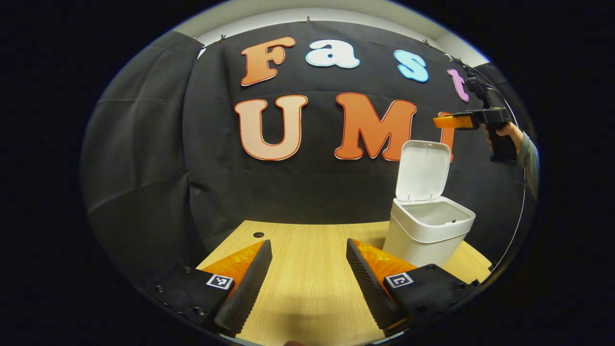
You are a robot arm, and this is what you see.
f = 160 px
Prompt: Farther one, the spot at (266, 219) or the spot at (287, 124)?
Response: the spot at (266, 219)

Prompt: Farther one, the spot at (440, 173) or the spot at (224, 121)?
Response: the spot at (224, 121)

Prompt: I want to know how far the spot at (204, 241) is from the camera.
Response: about 594 mm

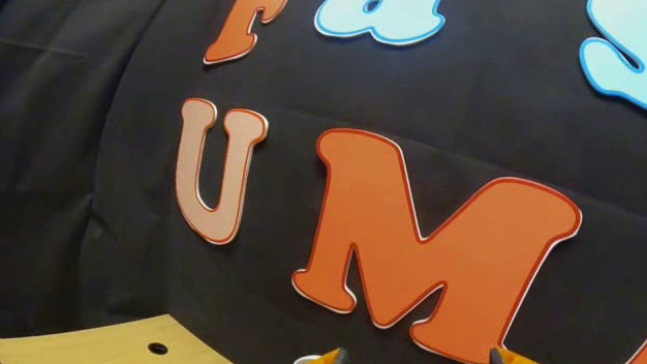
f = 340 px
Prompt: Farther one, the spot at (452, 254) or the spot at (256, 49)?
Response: the spot at (256, 49)

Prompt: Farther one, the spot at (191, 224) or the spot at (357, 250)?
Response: the spot at (191, 224)

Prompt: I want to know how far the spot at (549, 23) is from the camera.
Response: about 282 mm

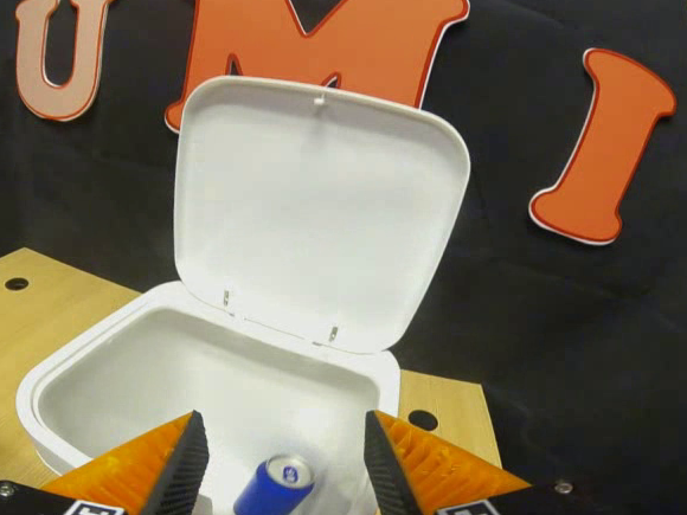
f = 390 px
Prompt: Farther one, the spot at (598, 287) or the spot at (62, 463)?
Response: the spot at (598, 287)

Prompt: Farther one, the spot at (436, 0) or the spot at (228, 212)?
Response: the spot at (436, 0)

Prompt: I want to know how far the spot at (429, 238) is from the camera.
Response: about 223 mm

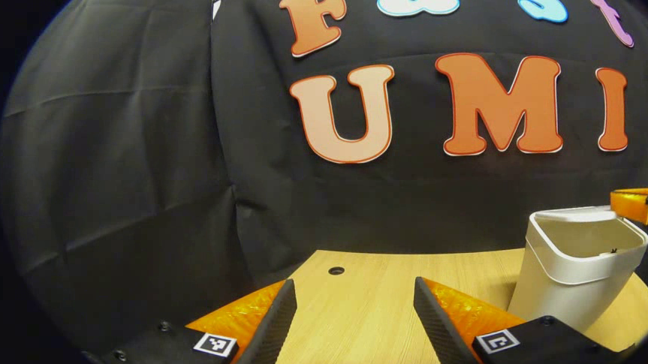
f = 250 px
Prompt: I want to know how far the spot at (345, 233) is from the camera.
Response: about 831 mm

